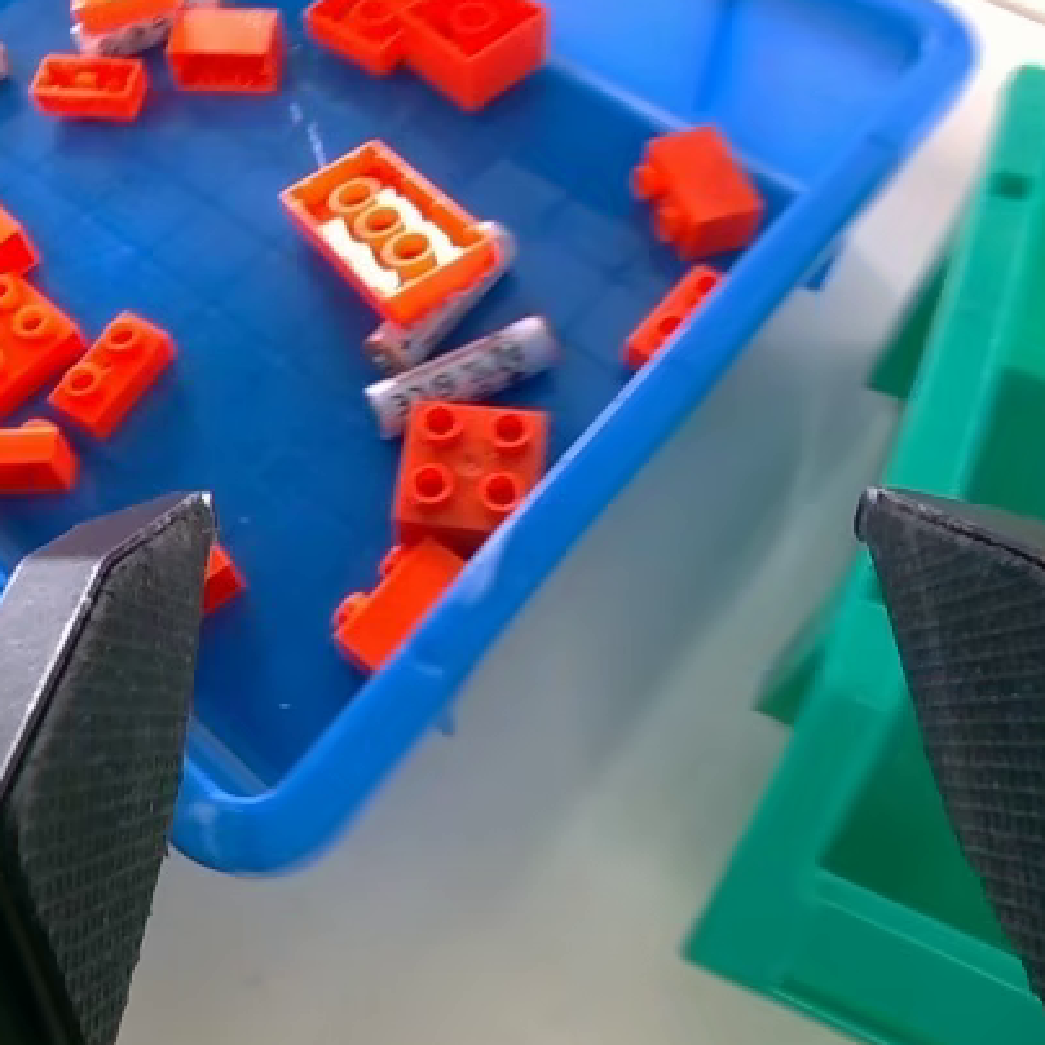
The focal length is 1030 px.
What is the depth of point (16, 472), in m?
0.232
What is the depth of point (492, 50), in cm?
27.7
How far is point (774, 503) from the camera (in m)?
0.224
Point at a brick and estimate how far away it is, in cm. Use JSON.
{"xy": [469, 466], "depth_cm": 22.2}
